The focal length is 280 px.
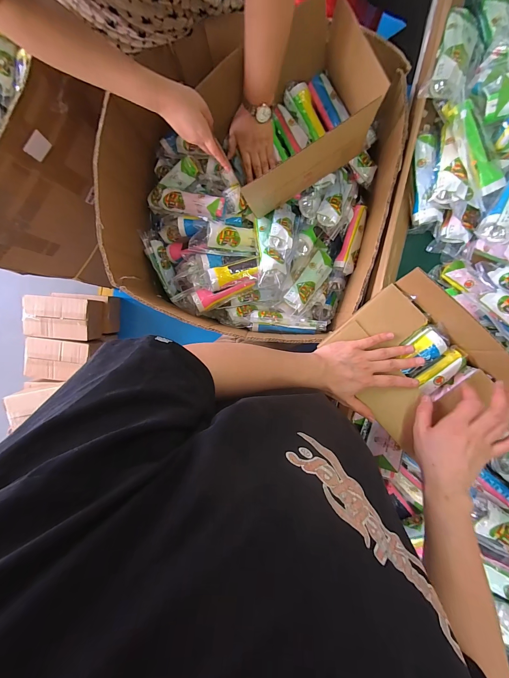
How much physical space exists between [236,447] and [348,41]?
0.67 metres

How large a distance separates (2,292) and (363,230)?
165.5cm

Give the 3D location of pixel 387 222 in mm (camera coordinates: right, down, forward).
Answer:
(270, -239, 570)

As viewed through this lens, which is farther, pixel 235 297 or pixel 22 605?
pixel 235 297

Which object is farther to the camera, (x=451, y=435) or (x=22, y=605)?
(x=451, y=435)

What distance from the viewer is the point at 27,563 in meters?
0.11

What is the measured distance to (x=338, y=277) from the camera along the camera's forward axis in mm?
752

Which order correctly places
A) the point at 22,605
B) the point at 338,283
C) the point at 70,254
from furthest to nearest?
the point at 70,254 > the point at 338,283 > the point at 22,605

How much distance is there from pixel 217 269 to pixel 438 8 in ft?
2.21

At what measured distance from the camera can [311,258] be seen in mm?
724

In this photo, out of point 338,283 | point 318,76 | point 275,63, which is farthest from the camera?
point 338,283

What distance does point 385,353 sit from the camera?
1.483 ft

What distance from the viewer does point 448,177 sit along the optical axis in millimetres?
503

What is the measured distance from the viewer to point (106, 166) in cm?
59.8

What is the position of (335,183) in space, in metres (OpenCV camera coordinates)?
(0.195, -0.376, 0.672)

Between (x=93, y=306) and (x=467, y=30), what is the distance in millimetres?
1331

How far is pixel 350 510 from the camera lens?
21.1cm

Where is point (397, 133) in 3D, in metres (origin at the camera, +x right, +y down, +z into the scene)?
(0.295, -0.424, 0.577)

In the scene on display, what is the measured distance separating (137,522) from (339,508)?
14.2 cm

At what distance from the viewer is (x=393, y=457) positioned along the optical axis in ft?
1.82

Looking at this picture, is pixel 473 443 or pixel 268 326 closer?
pixel 473 443

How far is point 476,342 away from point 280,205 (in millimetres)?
494

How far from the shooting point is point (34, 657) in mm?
93
